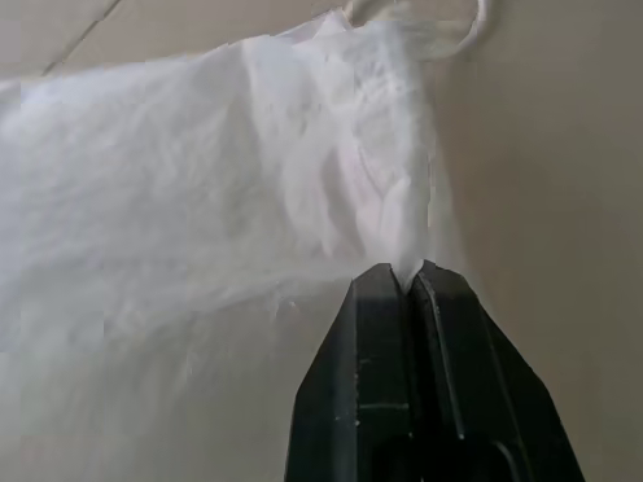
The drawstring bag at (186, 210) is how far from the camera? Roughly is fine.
14 cm
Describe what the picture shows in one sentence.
A black two-fingered gripper is at the edge of a thin, wrinkled white bag-like item with a cord at its top, lying on a beige surface.
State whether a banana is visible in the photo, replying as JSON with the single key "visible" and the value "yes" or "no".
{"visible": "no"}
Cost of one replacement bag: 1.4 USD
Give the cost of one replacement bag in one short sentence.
One replacement bag costs 1.4 USD.
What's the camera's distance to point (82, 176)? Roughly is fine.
15 cm
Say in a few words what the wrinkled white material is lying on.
a beige surface
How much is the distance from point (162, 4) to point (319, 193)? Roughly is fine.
11 cm
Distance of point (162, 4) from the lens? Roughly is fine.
19 cm
